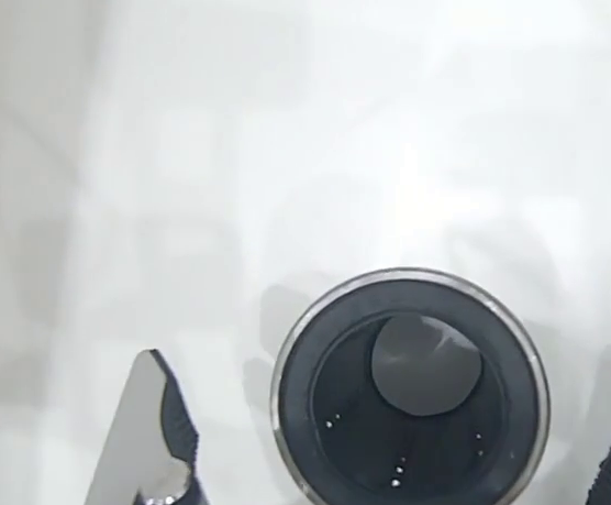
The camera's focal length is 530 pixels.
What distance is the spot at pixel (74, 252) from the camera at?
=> I'd say 194 mm.
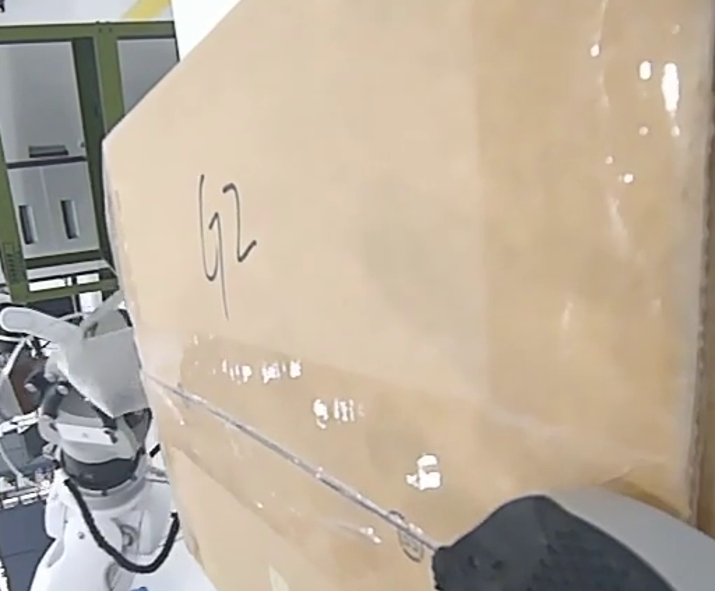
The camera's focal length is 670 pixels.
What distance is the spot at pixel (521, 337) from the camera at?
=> I'd say 120 mm.
